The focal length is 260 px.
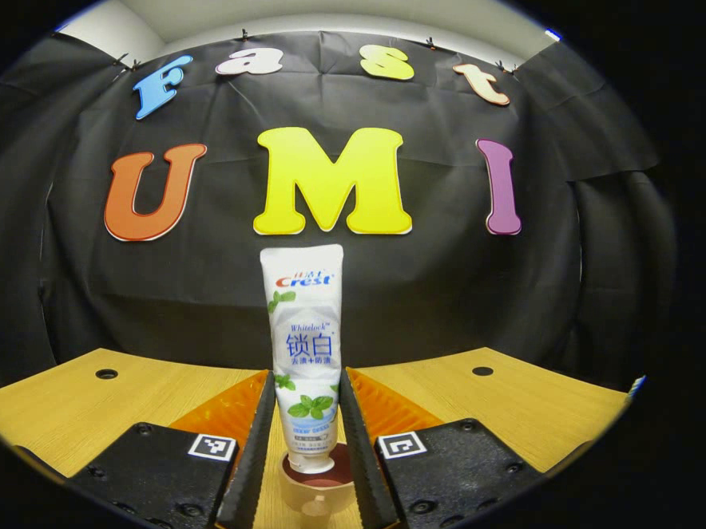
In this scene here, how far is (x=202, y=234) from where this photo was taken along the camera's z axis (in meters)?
0.50

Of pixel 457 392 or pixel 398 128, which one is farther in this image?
pixel 398 128

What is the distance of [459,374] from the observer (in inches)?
18.77

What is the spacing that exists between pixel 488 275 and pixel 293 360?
0.64 metres

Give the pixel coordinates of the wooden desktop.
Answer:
(64,409)

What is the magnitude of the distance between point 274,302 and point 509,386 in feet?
1.70

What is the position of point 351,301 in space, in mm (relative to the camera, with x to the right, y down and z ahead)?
(-3, 94, 570)

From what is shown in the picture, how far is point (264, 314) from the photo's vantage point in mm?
530

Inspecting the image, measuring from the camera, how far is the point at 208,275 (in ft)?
1.64

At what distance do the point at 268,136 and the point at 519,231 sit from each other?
2.310 ft

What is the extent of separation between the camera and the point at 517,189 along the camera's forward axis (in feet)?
1.93

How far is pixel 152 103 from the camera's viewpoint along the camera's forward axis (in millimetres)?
435

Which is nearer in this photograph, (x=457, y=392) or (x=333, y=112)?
(x=457, y=392)

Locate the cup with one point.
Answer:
(317,485)

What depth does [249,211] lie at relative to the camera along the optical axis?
520mm

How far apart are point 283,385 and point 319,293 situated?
0.06 metres

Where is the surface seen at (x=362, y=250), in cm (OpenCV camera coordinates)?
(2.1, -3.7, 57.4)

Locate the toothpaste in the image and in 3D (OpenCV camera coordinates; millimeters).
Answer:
(303, 349), at (-23, 47, 116)

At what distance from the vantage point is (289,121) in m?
0.53
